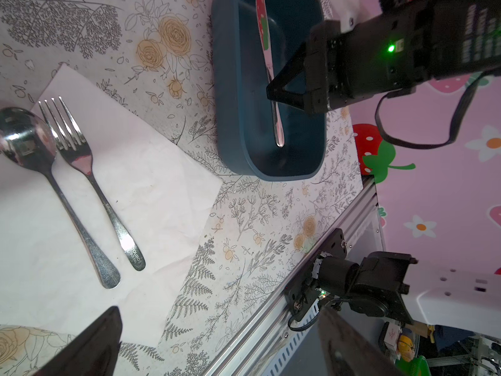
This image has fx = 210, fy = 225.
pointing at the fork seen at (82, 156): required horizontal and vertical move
Left by 0.126 meters, then up by 0.032 meters
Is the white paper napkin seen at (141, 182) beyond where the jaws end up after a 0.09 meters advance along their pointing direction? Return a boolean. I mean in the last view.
True
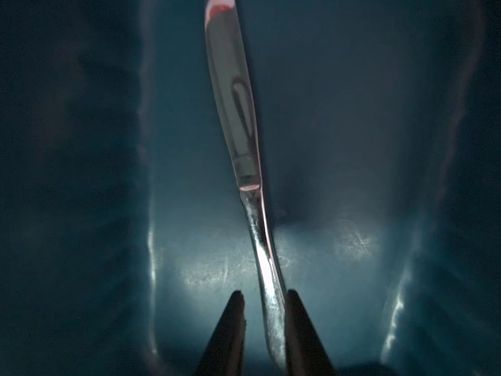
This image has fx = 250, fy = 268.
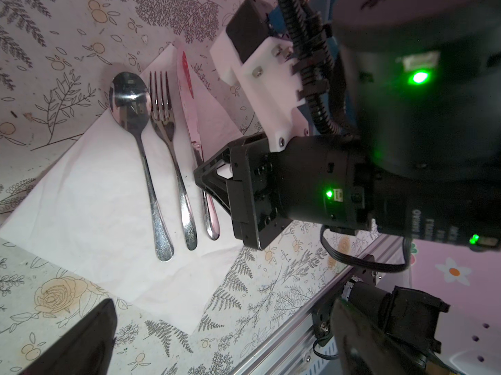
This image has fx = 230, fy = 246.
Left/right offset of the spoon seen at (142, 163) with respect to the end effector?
Left by 0.074 meters
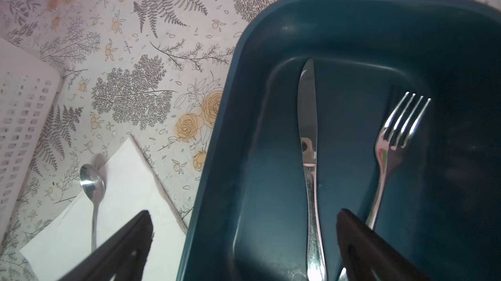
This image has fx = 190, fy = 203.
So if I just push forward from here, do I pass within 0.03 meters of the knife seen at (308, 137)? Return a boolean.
False
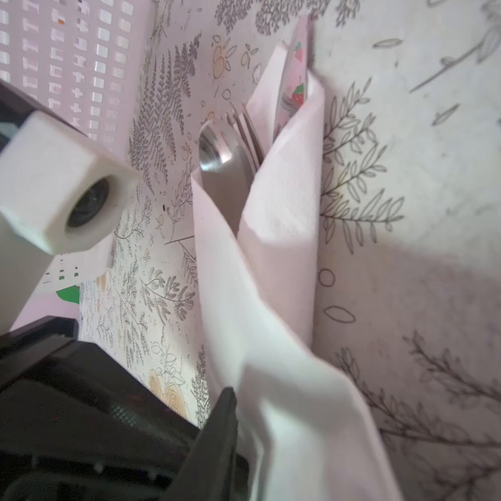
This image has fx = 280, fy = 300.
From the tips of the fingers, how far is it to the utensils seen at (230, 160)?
~0.082 meters
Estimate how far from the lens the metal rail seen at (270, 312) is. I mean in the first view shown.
~0.350 meters
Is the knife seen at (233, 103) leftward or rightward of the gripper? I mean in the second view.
Left
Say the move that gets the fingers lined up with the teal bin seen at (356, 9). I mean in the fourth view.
Right by 0.076 meters, then up by 0.090 meters
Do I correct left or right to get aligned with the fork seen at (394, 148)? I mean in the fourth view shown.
Right
